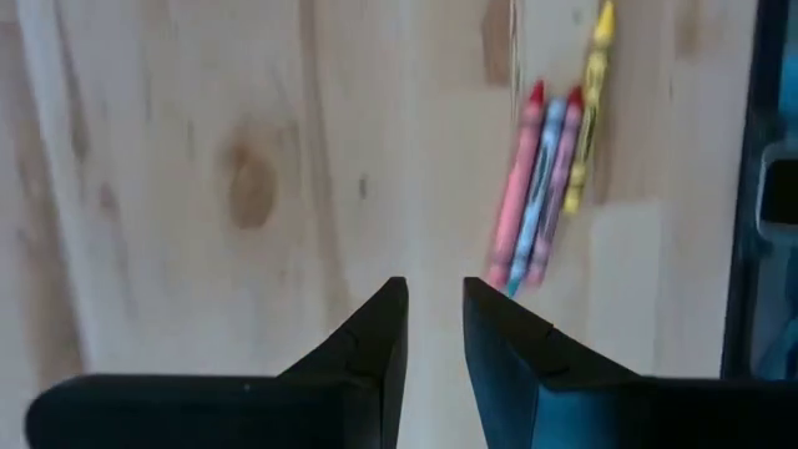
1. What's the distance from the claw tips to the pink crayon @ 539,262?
Approximately 3.8 inches.
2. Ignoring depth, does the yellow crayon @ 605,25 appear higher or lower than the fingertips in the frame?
The yellow crayon @ 605,25 is higher in the frame.
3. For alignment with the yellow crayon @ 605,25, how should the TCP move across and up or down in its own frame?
I'd say 3.1 inches right and 3.1 inches up.
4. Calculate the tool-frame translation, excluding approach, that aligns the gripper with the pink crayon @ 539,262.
Shift 2.1 inches right and 1.0 inches down.
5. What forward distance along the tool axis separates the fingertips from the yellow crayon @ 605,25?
4.0 inches from the fingertips.
